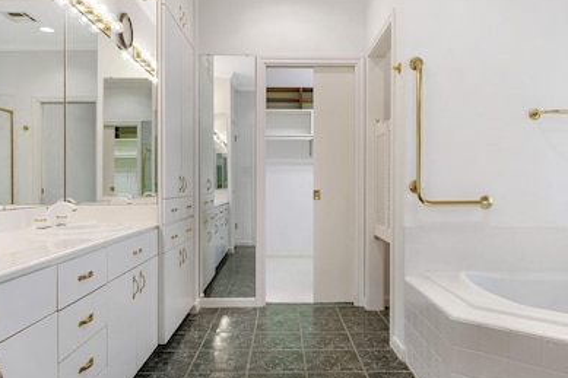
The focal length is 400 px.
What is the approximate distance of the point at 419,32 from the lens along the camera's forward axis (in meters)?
2.31

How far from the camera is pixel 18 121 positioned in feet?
6.70

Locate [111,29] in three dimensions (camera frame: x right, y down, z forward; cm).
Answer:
(-108, -99, 259)

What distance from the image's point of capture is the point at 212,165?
381 cm

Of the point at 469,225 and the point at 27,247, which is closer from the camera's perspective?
the point at 27,247

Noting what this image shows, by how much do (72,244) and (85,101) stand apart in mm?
1197

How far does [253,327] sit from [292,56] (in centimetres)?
222

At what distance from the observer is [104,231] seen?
2110 millimetres

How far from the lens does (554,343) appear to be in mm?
1434

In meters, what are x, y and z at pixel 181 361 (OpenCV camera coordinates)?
(-0.60, 1.02, 2.34)

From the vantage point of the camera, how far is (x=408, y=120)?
231cm

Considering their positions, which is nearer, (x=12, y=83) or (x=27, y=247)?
(x=27, y=247)

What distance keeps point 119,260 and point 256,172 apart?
1.72 m

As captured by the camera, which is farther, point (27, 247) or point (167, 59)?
point (167, 59)

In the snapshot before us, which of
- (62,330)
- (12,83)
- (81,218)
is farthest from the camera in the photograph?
(81,218)

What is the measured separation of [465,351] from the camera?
163cm

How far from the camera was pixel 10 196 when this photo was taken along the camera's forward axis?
2026 mm

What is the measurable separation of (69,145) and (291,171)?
4.00 m

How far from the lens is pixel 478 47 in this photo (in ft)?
7.59

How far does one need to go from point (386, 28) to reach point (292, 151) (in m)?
3.50

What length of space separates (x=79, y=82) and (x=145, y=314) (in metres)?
1.42

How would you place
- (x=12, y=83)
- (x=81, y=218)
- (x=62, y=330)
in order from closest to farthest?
(x=62, y=330), (x=12, y=83), (x=81, y=218)

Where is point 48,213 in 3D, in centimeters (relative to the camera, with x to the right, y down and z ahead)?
(-126, 14, 218)
